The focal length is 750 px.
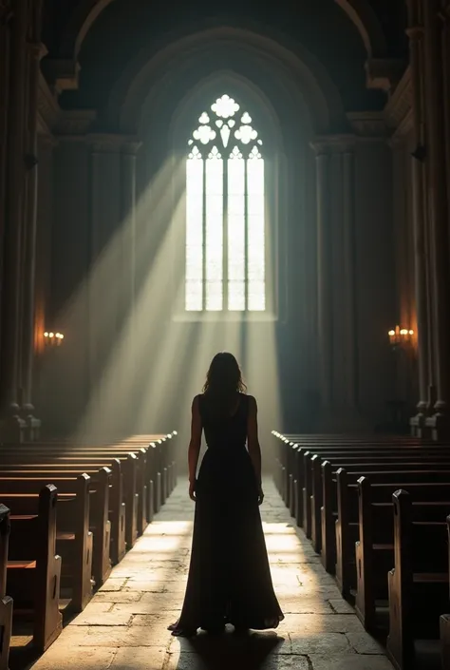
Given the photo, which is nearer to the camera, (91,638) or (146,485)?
(91,638)

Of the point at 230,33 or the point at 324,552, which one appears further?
the point at 230,33

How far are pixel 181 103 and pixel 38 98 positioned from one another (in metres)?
4.29

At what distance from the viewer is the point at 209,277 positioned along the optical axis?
18.6 m

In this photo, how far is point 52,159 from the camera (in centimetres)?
1709

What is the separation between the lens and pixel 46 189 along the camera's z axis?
16.8 meters

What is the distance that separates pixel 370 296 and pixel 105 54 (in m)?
8.36

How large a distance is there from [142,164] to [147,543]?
39.3ft

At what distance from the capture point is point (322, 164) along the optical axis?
17297mm

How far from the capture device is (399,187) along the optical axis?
55.0ft

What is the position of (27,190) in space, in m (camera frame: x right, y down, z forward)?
(-3.61, -2.63, 13.68)

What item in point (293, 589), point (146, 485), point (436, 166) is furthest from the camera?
point (436, 166)

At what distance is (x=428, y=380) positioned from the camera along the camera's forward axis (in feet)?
42.9

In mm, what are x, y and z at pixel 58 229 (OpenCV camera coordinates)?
(-3784, -2393, 17016)

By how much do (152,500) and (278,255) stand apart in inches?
376

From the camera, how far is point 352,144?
56.2ft

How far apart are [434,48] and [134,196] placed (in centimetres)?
772

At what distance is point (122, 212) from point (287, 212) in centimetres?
393

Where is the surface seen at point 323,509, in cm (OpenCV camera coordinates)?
(88, 157, 675)

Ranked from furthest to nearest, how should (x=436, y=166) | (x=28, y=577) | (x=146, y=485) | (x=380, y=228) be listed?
(x=380, y=228) > (x=436, y=166) > (x=146, y=485) > (x=28, y=577)

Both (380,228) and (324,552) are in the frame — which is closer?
(324,552)

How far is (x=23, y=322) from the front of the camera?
13.4m

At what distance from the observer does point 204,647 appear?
4.20 m
